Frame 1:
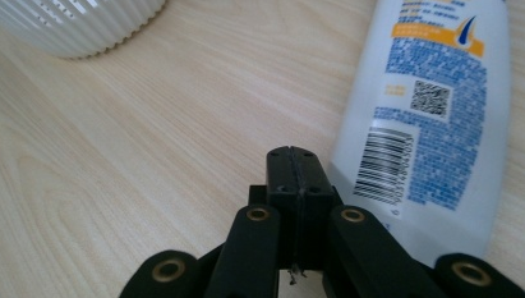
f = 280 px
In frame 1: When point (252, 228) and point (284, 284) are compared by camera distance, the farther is point (284, 284).
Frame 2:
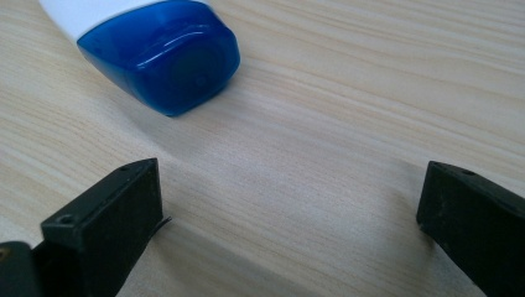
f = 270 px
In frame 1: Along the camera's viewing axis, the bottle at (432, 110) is 0.099 meters out.
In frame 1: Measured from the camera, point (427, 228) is 0.094 meters away.
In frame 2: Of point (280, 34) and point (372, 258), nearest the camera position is point (372, 258).
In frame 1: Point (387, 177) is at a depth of 0.100 meters.
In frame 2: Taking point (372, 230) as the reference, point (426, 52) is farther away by 0.040 meters.
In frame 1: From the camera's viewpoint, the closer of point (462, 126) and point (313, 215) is point (313, 215).
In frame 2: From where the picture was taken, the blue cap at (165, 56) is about 0.091 meters away.
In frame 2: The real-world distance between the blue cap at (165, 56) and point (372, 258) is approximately 0.097 meters.
